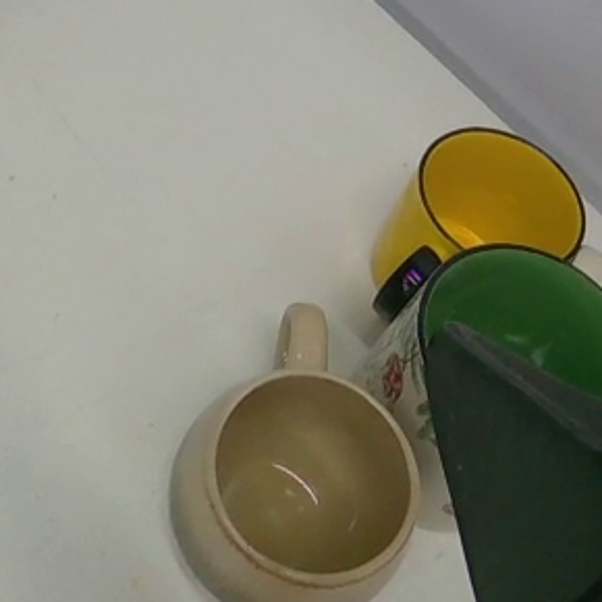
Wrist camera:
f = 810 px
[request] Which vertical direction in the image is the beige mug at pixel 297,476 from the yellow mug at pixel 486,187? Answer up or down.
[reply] Down.
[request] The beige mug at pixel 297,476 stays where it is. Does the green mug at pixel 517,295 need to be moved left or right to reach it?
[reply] Left.
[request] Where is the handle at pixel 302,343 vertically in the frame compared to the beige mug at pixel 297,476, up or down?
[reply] Up.
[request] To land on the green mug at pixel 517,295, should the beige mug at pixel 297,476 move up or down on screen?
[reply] Up.
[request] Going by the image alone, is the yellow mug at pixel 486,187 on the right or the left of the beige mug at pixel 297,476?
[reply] Right.
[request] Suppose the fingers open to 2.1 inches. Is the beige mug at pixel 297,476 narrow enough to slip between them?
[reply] No.
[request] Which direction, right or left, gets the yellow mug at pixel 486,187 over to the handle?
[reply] Left.
